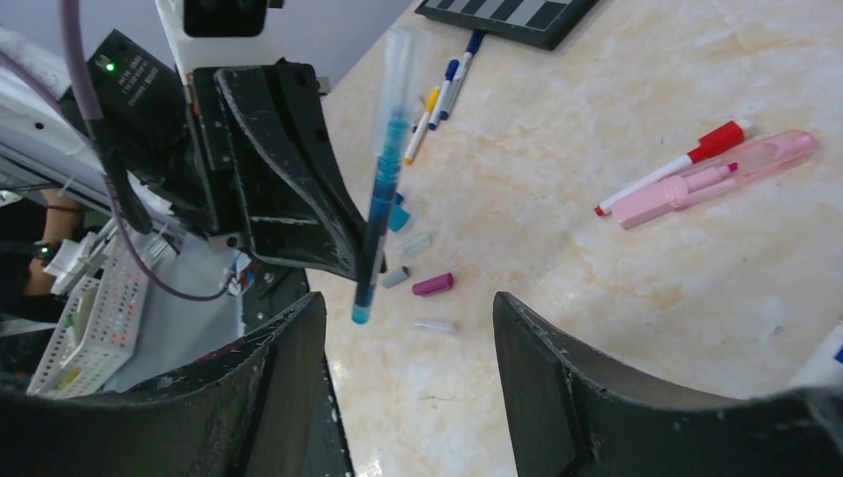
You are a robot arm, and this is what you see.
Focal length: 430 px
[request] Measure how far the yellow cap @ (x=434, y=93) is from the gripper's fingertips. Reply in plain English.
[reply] roughly 17.4 in
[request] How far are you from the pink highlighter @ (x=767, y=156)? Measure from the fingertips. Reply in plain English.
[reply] Distance is 10.2 in.
